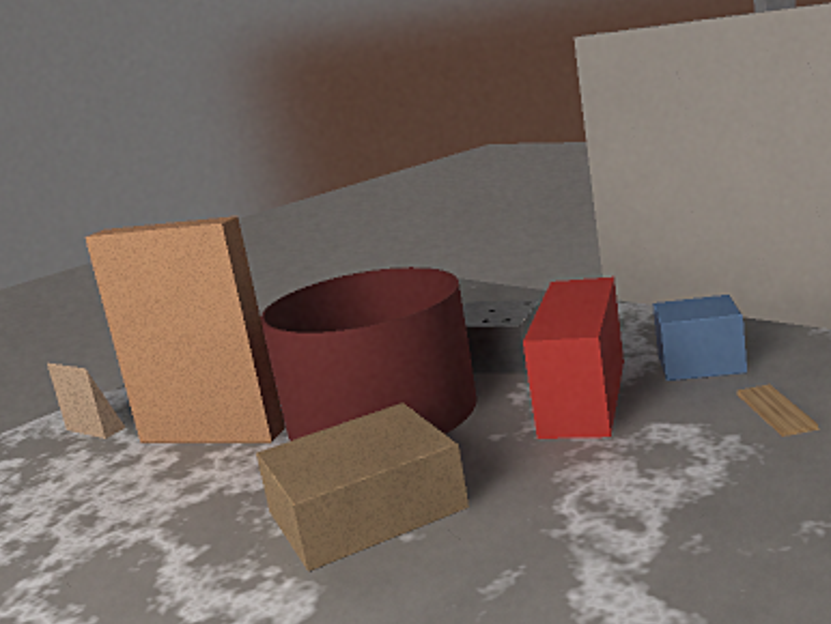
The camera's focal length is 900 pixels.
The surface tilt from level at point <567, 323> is 0°.
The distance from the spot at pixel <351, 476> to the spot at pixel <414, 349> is 122 millimeters.
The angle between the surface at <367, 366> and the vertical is 0°.
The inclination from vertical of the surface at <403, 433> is 90°.
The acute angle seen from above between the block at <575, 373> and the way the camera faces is 20°.
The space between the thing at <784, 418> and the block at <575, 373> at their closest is 79 millimeters.
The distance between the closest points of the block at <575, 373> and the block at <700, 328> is 26 millimeters.
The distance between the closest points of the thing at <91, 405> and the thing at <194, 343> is 33 millimeters.
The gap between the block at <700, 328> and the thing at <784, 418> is 30 millimeters.
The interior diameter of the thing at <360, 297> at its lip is 138 millimeters.
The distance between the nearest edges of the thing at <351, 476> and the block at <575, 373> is 75 millimeters.
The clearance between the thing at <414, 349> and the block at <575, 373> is 53 millimeters.
